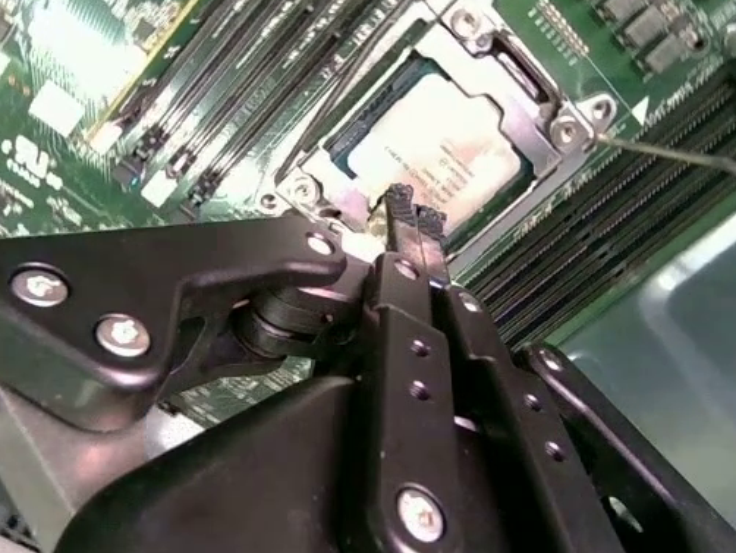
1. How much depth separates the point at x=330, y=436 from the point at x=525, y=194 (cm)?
Around 11.1 cm, I think.
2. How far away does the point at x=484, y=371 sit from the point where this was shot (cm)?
I'd say 10.0 cm.
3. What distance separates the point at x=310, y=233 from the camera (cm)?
11.5 cm, roughly.
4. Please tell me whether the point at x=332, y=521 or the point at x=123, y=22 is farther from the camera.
the point at x=123, y=22
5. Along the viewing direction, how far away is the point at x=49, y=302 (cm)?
Maybe 6.9 cm.
